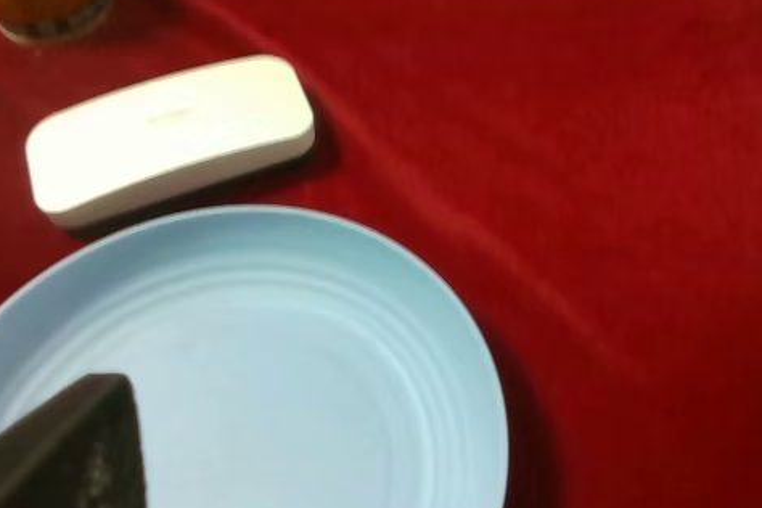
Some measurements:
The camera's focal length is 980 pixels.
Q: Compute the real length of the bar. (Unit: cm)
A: 12.8 cm
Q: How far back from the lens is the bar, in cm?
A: 45.0 cm
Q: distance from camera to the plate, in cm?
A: 39.9 cm
